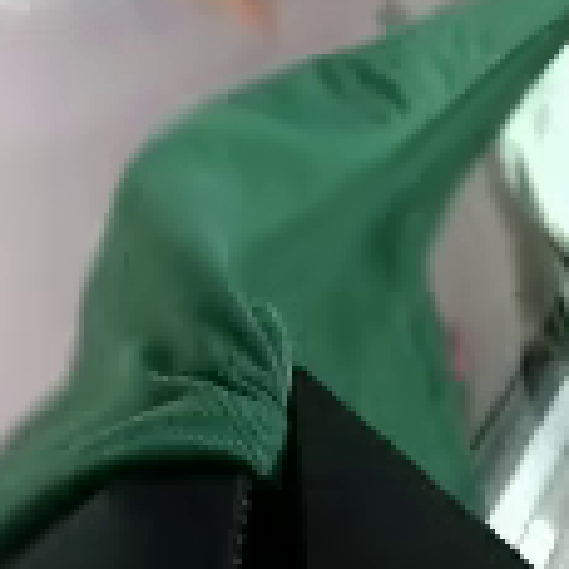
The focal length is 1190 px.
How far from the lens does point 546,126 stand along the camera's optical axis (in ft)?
3.219

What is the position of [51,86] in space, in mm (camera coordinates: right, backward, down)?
(-107, -543, -91)

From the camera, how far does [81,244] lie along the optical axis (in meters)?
0.542

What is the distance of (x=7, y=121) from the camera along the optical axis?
51.6cm

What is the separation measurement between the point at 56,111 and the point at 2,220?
0.068 m

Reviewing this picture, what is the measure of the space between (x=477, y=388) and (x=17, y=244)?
1.418 ft

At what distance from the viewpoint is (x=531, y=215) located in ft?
3.136

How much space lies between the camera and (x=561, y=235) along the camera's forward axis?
37.77 inches

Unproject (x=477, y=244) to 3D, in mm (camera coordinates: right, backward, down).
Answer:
(144, -889, -30)

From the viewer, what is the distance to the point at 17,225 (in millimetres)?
510

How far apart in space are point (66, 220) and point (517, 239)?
0.497m

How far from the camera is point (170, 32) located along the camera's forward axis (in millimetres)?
625

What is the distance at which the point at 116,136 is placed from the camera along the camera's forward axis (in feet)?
1.894

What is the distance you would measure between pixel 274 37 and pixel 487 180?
279 mm

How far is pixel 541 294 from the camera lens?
38.09 inches

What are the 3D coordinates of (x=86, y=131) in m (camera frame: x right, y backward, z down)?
(-0.094, -0.560, -0.073)

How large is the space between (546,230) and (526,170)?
0.053 metres
